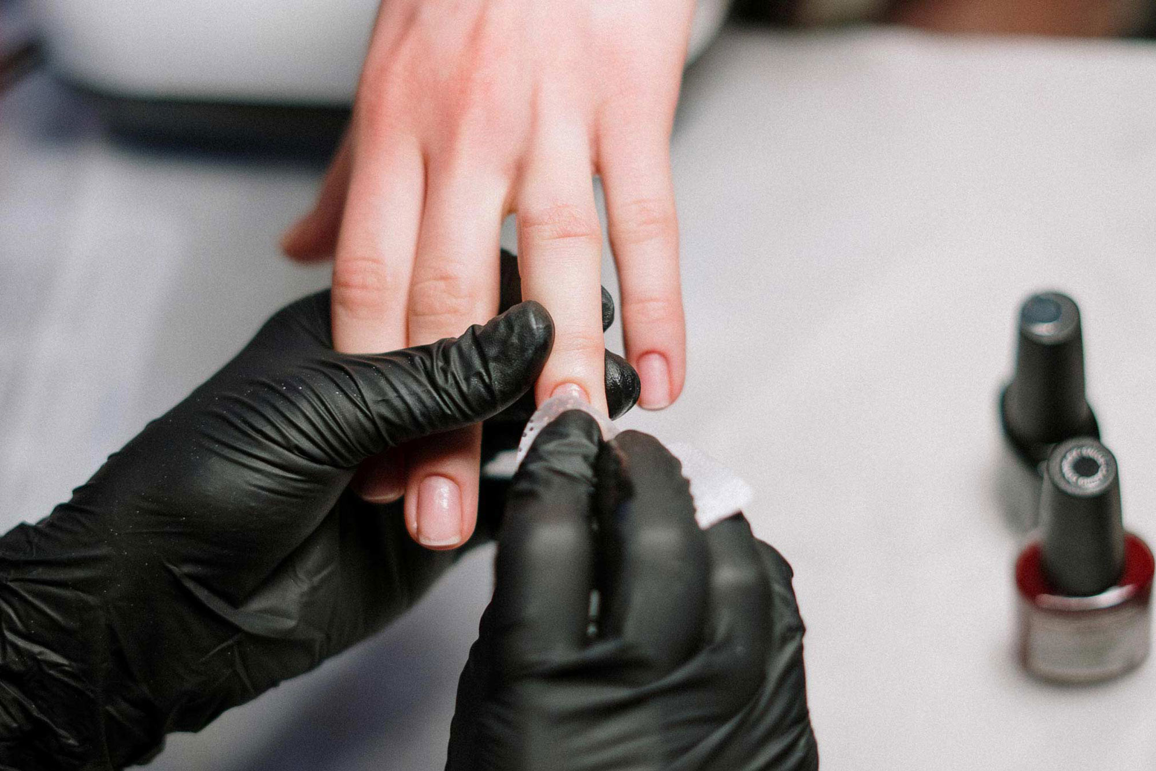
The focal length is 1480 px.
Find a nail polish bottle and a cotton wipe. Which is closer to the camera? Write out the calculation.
Nail polish bottle: pixel (1040, 401), depth ≈ 35.0 cm
Cotton wipe: pixel (696, 462), depth ≈ 30.6 cm
Compare the depths: 30.6 < 35.0
Closer to the camera: cotton wipe
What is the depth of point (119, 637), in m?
0.32
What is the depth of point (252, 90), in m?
0.47
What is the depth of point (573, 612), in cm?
27.7
